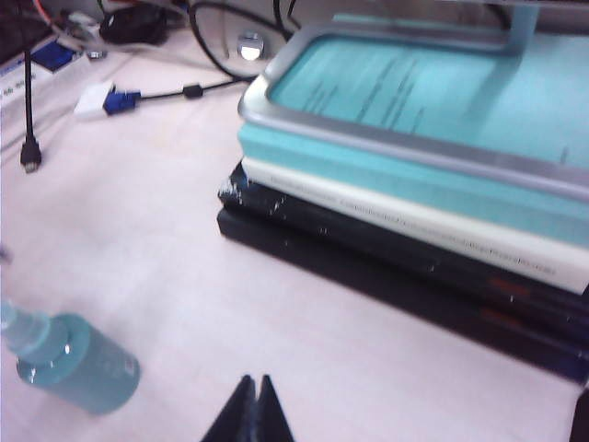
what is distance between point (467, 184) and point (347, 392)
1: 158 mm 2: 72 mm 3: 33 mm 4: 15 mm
1
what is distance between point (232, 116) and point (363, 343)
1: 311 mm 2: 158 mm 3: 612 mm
1
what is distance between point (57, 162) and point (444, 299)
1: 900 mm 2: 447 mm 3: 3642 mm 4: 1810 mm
2
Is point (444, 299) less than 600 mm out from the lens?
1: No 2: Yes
2
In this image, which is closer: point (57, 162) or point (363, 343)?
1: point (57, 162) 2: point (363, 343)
2
